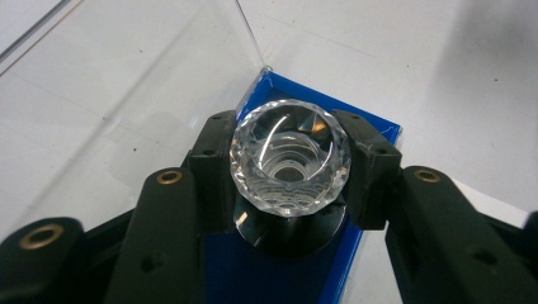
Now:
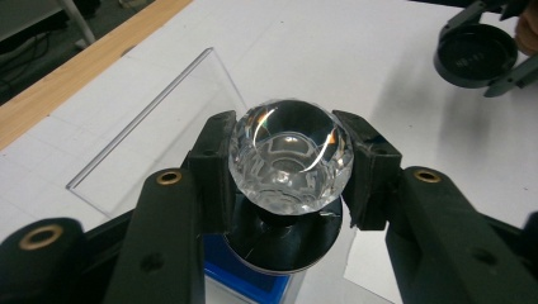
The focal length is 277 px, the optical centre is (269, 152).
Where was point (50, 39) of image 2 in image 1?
out of view
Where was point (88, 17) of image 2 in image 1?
out of view
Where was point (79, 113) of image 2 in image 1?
out of view
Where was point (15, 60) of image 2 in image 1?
out of view
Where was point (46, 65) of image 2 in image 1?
out of view
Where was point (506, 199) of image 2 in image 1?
out of view
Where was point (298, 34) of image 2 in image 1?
out of view
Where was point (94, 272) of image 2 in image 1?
on the gripper
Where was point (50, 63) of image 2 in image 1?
out of view
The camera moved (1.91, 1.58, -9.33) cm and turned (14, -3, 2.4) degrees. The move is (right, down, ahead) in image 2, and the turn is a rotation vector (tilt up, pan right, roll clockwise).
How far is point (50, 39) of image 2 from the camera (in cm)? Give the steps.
Match in image 1: out of view, so can't triangulate
Depth ≈ 161.2 cm
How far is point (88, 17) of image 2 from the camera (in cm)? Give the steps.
Match in image 1: out of view, so can't triangulate
Depth ≈ 176.9 cm
